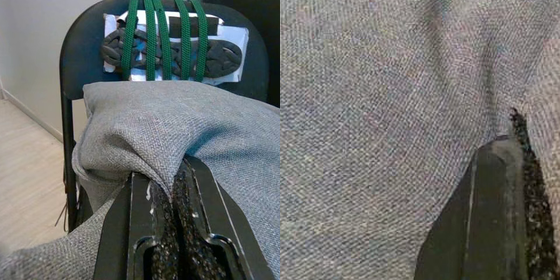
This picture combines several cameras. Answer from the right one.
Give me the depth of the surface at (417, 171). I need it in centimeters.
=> 9.8 cm
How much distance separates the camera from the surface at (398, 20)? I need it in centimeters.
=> 12.0 cm
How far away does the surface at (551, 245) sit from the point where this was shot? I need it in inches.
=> 2.6 in
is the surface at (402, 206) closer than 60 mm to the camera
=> No
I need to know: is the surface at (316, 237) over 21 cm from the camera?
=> No
